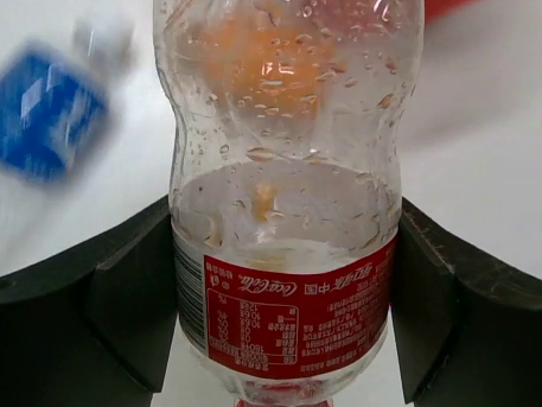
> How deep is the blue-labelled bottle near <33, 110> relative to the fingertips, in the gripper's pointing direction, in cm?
around 10.3 cm
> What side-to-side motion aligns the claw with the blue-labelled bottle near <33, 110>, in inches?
5.9 in left
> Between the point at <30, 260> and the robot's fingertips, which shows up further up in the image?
the robot's fingertips
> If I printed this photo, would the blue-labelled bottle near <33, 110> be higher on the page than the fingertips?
yes
